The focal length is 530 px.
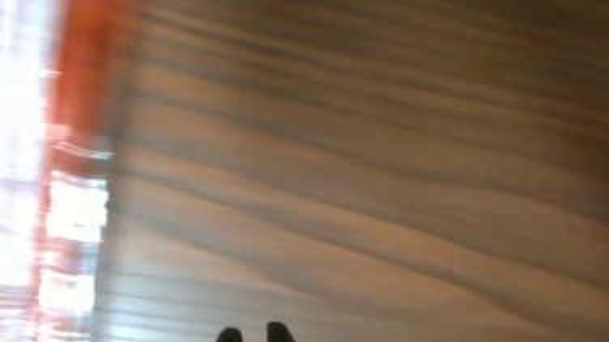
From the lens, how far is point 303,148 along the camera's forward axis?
7.63 inches

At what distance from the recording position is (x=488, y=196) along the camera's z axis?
209 mm

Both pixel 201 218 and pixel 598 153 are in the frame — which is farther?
pixel 598 153

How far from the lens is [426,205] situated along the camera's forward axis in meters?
0.205

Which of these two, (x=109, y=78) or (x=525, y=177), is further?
(x=525, y=177)

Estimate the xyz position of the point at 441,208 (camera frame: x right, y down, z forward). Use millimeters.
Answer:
(51, 14, 206)

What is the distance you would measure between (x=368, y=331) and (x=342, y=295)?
0.059 ft

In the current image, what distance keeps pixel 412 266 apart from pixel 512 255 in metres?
0.040

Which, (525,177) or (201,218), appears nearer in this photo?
(201,218)

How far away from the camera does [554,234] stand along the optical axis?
215mm

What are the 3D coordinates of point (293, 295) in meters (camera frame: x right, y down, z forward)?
(-0.004, 0.047, 0.198)

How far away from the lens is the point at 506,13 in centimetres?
20.3

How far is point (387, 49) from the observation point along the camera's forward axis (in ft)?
0.643

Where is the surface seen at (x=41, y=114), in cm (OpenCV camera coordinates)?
(-9.2, -2.0, 17.5)

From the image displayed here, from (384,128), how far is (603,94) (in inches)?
3.37

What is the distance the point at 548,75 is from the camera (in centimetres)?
20.8

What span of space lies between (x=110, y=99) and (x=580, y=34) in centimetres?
17.5

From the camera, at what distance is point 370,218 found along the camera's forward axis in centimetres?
20.1

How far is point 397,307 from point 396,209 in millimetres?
38

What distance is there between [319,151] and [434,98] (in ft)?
0.154

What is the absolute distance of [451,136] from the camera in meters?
0.204
